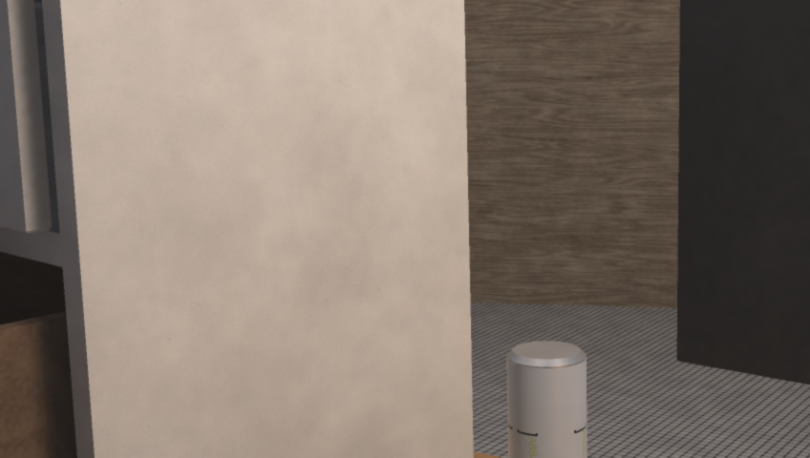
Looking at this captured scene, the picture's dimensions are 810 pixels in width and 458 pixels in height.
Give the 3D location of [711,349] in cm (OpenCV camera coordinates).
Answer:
(18.9, 7.5, 82.0)

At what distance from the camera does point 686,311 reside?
82.7 centimetres

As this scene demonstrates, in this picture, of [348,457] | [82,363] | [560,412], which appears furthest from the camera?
[560,412]

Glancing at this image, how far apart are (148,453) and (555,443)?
361 millimetres

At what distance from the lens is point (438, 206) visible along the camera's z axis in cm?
69.6

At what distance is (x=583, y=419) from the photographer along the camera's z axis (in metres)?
0.88

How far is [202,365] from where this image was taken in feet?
1.97

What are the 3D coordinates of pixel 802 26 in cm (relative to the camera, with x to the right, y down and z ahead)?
(22.5, -11.5, 74.9)

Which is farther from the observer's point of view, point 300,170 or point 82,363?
point 300,170

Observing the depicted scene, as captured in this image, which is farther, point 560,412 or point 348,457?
point 560,412

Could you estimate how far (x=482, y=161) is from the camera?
4.12 metres

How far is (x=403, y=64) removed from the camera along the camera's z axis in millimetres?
667

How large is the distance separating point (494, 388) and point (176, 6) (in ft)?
9.21

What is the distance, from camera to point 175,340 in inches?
23.12

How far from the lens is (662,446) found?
2.88 metres

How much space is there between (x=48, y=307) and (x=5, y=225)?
9.33 inches

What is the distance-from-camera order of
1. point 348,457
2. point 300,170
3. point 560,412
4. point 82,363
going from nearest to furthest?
point 82,363, point 300,170, point 348,457, point 560,412

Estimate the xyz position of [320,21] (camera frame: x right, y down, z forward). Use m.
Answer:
(-0.040, -0.098, 0.626)

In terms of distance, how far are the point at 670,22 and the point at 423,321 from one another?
132.75 inches

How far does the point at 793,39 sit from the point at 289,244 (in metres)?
0.32

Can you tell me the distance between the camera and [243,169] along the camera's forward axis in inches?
23.75

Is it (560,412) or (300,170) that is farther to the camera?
(560,412)

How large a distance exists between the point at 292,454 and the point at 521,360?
0.872ft
